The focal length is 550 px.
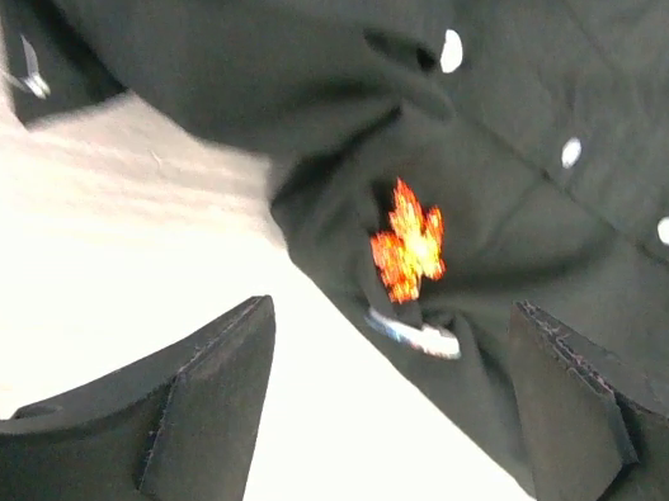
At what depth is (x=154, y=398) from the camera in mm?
82

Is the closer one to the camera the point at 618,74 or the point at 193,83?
the point at 193,83

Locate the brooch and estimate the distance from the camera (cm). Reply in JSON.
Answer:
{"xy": [409, 242], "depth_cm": 21.8}

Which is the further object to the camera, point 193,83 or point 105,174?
point 105,174

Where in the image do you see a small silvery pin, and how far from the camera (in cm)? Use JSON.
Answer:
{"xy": [414, 335], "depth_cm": 21.5}

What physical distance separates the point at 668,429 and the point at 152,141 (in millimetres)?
199

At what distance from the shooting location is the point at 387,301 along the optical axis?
213 millimetres

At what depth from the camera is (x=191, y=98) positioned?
0.580ft

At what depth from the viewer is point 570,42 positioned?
21.9cm

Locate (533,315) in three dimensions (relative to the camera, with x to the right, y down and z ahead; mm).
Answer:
(46, 15, 121)

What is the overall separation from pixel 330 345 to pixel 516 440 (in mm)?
109

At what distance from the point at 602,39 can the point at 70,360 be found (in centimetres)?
26.0

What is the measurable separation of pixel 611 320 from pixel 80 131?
24.9cm

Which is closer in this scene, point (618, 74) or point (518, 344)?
point (518, 344)

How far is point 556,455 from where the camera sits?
100 mm

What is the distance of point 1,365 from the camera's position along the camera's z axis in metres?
0.225

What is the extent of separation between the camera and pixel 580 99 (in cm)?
22.9

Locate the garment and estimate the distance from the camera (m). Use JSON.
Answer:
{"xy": [648, 99], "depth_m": 0.249}

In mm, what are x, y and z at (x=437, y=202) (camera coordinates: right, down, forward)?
(43, -20, 224)

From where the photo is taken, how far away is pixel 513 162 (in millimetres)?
225
